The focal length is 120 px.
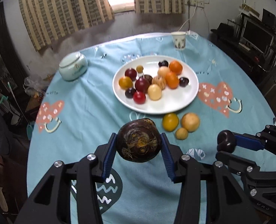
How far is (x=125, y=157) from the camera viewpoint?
0.108 m

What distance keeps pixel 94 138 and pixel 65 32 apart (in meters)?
1.098

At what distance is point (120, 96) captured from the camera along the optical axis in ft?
1.008

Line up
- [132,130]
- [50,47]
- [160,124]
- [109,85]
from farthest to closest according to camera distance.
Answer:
[50,47]
[109,85]
[160,124]
[132,130]

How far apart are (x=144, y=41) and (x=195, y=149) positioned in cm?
55.2

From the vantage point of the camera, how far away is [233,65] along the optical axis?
0.353m

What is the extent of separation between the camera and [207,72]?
352mm

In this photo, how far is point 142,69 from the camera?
0.373 meters

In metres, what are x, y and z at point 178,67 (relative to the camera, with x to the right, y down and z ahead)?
(0.130, -0.142, 0.330)

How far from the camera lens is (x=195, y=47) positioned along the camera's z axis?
18.16 inches

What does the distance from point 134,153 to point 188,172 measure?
0.176 feet

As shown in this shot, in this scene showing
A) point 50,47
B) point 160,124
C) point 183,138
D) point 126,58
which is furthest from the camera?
point 50,47

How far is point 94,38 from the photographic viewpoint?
91.1 cm

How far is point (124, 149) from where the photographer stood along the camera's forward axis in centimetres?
10.6

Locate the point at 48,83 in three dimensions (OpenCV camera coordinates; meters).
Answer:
(-0.884, -0.270, 0.858)

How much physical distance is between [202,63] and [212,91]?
158mm

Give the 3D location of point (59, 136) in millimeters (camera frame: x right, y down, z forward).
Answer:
(-228, 75, 278)

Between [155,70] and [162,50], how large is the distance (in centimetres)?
16.5

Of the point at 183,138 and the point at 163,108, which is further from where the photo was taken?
the point at 163,108

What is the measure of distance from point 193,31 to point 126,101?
4.062 ft

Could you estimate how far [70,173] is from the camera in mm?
64

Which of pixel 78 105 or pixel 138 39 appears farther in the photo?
pixel 138 39
